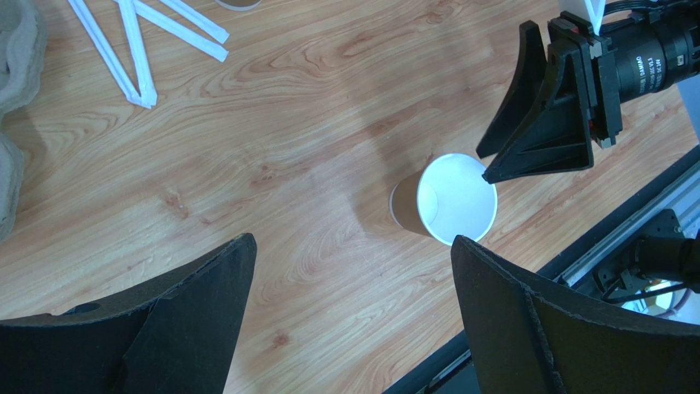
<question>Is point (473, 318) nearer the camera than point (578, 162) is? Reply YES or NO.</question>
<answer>YES</answer>
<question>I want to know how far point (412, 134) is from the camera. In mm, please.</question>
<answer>427 millimetres</answer>
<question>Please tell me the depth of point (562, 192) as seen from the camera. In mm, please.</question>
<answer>503 millimetres</answer>
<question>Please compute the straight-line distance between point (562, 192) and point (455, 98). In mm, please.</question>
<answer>212 millimetres</answer>
